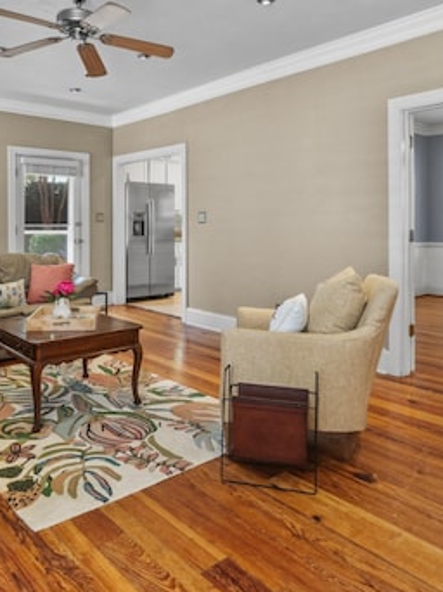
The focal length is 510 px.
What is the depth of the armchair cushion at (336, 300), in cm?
250.0
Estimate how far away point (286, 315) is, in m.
2.541
